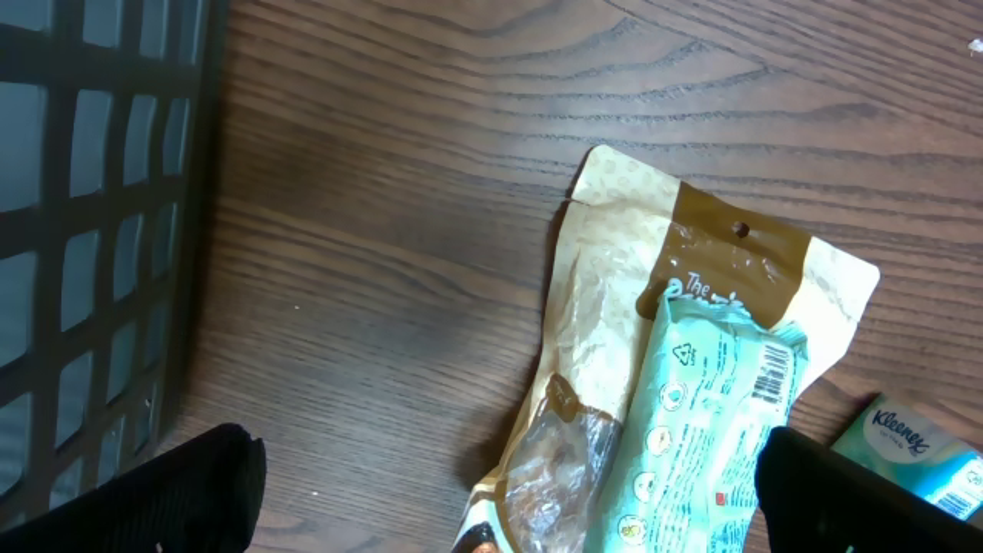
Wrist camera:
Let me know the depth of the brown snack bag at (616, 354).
21.2 centimetres
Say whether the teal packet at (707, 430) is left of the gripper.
no
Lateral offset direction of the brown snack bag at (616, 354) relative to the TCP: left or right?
right
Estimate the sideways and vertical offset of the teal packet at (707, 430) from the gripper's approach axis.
right by 8.9 centimetres, then down by 7.5 centimetres
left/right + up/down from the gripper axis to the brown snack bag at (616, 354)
right by 5.3 centimetres, then down by 5.0 centimetres
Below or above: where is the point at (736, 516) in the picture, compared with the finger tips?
below
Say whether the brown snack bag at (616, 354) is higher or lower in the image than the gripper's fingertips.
higher
